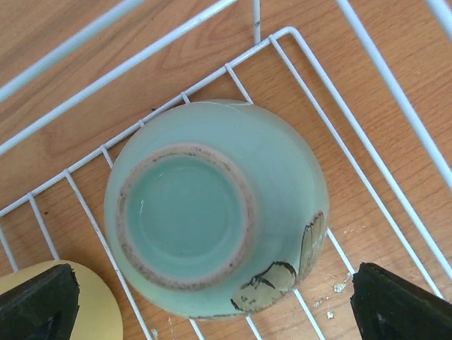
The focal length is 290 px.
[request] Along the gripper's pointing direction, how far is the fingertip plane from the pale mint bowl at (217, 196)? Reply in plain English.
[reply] Moving straight along its axis, the tool tip reaches the level of the pale mint bowl at (217, 196) after 2.2 centimetres.
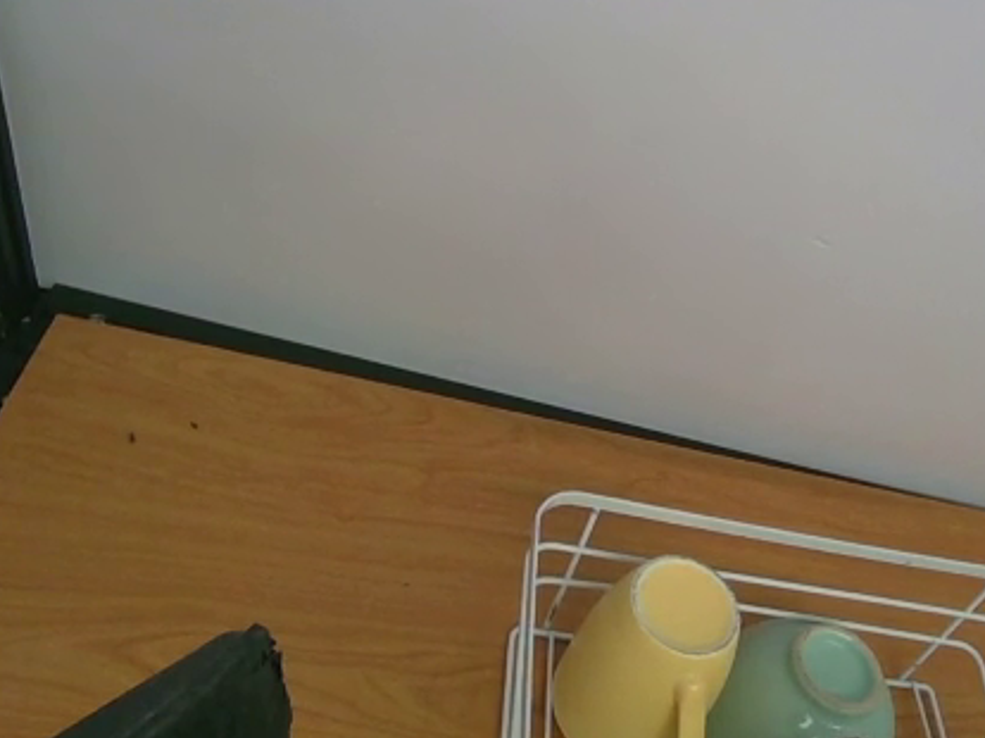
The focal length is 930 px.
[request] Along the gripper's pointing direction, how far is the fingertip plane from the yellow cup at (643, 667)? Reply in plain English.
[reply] Moving straight along its axis, the tool tip reaches the level of the yellow cup at (643, 667) after 26.4 centimetres.
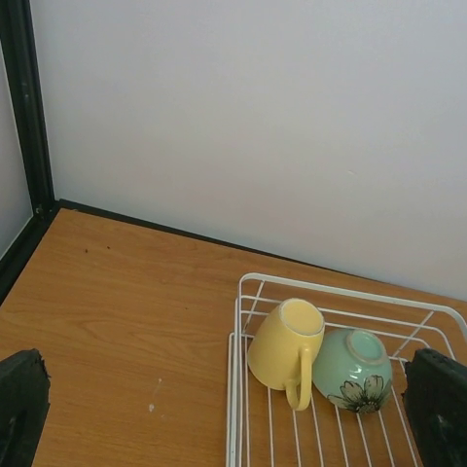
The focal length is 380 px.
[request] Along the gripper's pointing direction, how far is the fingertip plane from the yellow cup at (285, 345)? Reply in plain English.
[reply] Moving straight along its axis, the tool tip reaches the level of the yellow cup at (285, 345) after 27.5 centimetres.
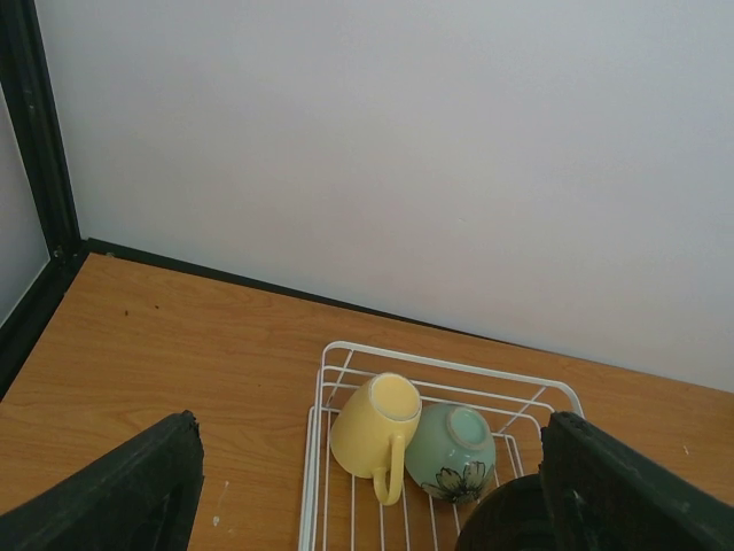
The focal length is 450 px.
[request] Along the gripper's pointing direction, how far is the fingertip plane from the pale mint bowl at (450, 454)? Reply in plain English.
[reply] Moving straight along its axis, the tool tip reaches the level of the pale mint bowl at (450, 454) after 29.1 centimetres.
